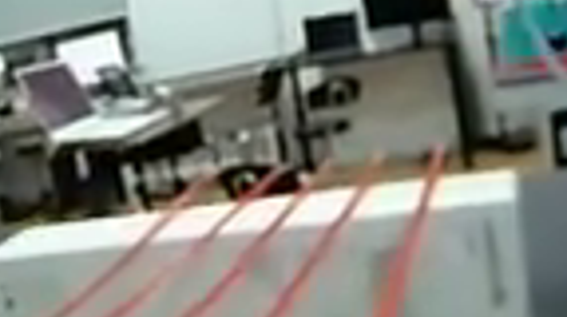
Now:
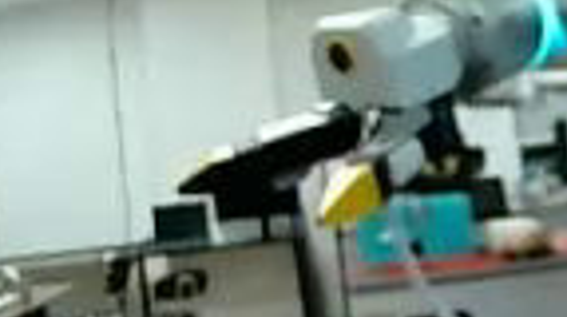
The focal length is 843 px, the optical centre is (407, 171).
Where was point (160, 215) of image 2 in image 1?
[311, 28]
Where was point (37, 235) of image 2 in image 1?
[189, 56]
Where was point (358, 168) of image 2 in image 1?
out of view
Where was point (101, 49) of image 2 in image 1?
out of view
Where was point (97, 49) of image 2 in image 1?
out of view
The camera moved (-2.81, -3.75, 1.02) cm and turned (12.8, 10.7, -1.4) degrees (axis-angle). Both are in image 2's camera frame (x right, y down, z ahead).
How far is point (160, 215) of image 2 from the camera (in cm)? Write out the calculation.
Same point in image 1: (311, 28)
Lens distortion: too large to triangulate
Depth ≈ 488.1 cm
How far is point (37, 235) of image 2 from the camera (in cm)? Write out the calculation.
Same point in image 1: (189, 56)
Lens distortion: too large to triangulate
Depth ≈ 514.9 cm
